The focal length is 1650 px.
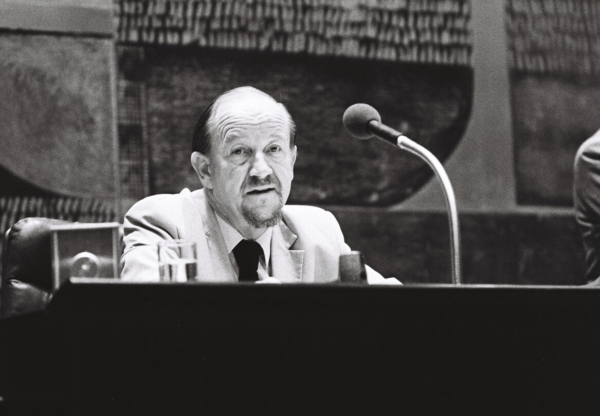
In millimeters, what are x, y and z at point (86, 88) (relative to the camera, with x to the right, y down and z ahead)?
(-812, -457, 6273)

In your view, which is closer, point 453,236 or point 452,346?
point 452,346

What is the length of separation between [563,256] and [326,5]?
1.66 metres

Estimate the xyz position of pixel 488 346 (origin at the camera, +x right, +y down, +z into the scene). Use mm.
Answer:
(310, 229, 2715)

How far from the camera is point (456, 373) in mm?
2689

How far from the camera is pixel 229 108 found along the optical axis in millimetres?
4477

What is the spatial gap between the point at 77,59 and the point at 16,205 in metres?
0.63

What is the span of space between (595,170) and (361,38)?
1522 mm

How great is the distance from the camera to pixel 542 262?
7605mm

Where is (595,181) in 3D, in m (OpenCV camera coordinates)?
(1.09, -0.10, 6.07)

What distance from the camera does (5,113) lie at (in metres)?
6.05

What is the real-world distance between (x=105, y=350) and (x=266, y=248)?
1.90 metres

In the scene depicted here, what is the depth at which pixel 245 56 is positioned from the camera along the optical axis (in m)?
6.86

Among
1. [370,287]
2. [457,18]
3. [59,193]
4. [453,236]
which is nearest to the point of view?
[370,287]

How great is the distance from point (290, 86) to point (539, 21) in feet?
4.85

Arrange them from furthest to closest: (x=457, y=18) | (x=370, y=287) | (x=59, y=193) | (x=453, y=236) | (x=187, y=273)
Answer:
1. (x=457, y=18)
2. (x=59, y=193)
3. (x=453, y=236)
4. (x=187, y=273)
5. (x=370, y=287)

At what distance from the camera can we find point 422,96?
737 centimetres

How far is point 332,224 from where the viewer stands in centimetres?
468

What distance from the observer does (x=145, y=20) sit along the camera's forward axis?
6.51 meters

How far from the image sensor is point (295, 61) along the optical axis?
277 inches

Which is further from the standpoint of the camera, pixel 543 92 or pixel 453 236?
pixel 543 92

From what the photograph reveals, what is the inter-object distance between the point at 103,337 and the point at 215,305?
178 mm

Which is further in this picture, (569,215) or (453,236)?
(569,215)
